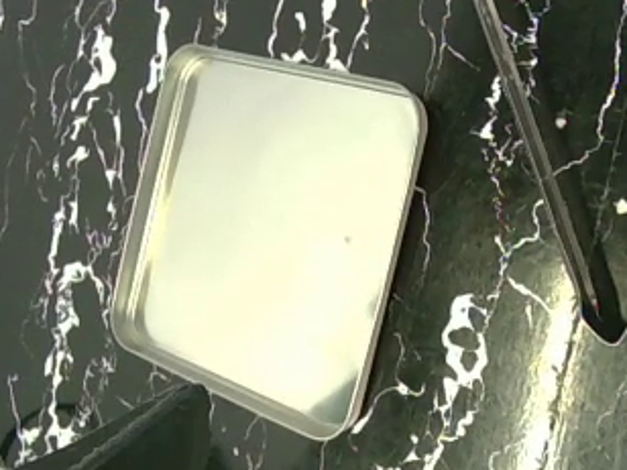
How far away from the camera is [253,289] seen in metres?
0.457

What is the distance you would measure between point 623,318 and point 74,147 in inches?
15.23

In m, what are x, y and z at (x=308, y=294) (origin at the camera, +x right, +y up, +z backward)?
(-0.002, -0.032, -0.433)

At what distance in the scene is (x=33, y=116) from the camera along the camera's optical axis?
59.6 cm

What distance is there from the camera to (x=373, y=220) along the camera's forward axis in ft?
1.345

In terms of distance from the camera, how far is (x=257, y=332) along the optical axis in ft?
1.489

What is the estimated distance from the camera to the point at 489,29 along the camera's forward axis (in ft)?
1.241

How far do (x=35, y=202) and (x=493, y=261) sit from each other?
0.353 metres

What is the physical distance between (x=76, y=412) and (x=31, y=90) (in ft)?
0.740

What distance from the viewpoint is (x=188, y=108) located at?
1.636 feet

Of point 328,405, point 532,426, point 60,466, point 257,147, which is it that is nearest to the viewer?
point 60,466

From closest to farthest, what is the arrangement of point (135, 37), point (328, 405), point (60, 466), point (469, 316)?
point (60, 466), point (469, 316), point (328, 405), point (135, 37)

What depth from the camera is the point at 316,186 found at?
0.434 meters

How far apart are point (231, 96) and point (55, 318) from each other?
0.206 m

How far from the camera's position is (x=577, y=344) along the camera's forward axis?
33.9 cm

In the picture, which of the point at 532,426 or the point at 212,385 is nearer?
the point at 532,426

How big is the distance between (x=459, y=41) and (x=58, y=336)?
1.115ft

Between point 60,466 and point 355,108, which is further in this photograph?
point 355,108

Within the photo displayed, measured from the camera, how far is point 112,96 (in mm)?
545

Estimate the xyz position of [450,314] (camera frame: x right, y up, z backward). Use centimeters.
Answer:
(6.7, -3.8, -38.0)

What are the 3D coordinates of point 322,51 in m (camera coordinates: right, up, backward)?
(0.006, 0.097, -0.441)

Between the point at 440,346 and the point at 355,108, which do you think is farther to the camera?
the point at 355,108

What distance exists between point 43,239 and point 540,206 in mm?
364
